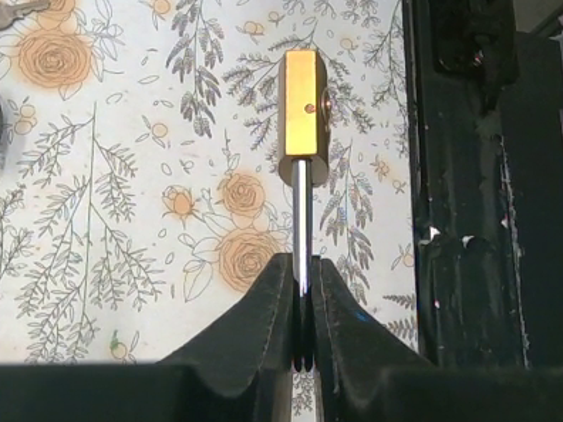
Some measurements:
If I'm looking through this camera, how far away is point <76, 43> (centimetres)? 34.9
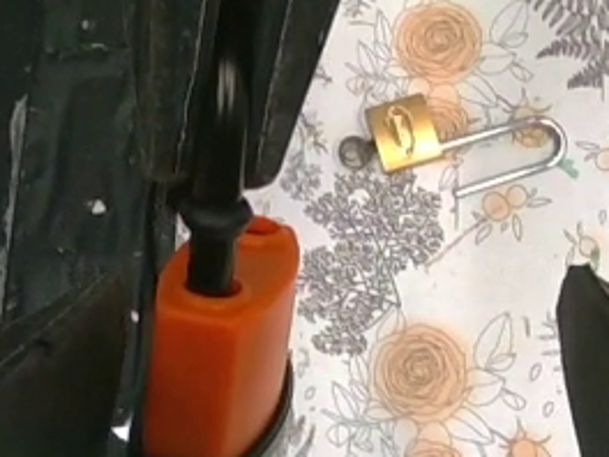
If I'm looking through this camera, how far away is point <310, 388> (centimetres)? 38.3
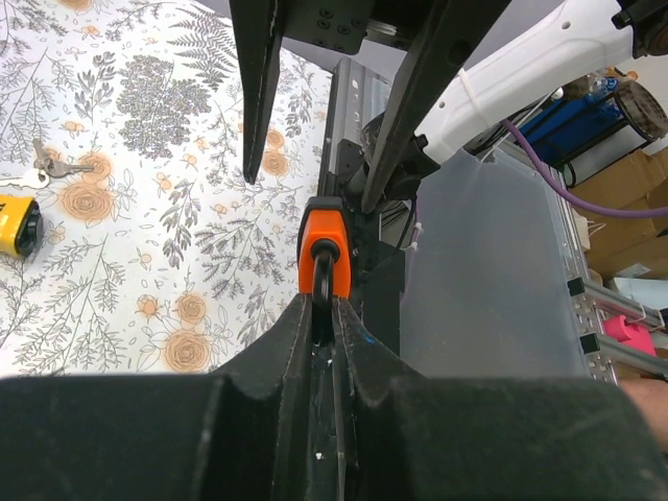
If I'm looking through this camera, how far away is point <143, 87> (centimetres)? 47.2
